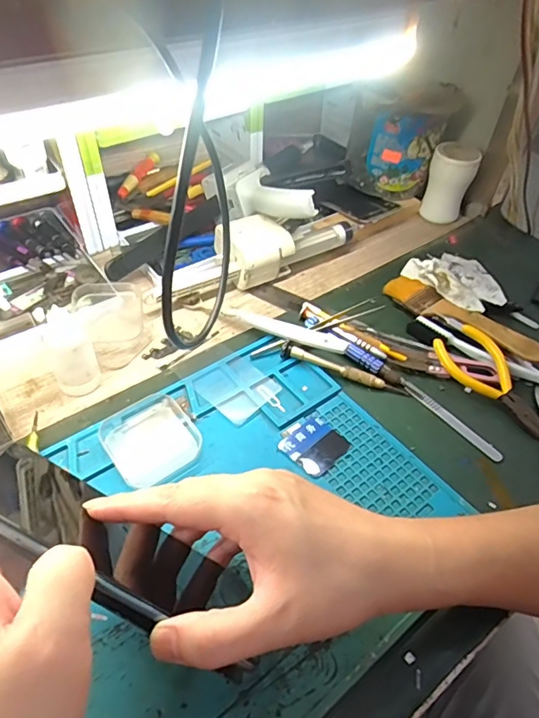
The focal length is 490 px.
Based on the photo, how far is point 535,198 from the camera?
22.47 inches

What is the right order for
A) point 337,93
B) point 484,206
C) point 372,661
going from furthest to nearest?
point 337,93 > point 484,206 > point 372,661

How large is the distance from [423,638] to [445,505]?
92mm

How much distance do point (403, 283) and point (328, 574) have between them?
34.7 cm

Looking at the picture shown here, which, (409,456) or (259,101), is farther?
(259,101)

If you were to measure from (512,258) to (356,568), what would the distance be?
45.7cm

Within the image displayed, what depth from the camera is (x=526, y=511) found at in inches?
11.33

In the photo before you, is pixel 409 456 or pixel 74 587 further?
pixel 409 456

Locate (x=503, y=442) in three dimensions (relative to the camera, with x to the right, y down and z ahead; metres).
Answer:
(0.186, 0.066, 0.391)

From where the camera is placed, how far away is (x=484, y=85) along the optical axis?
0.574 meters

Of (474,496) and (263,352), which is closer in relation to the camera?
(474,496)

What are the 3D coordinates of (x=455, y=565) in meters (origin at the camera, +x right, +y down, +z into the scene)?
(0.093, 0.102, 0.244)

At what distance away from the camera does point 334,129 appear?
0.737 metres

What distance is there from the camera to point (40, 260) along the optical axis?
0.498m

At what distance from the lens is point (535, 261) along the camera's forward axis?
56.7cm

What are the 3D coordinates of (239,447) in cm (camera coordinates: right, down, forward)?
(-2.3, 6.9, 38.0)

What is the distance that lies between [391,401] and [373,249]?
230 mm

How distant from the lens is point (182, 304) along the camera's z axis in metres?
0.489

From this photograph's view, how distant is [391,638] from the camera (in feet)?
0.955

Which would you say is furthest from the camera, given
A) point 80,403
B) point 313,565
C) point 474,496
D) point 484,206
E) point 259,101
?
point 484,206

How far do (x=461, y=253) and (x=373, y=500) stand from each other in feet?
1.125

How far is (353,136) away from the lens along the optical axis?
606 mm

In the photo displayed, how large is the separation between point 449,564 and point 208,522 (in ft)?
0.397
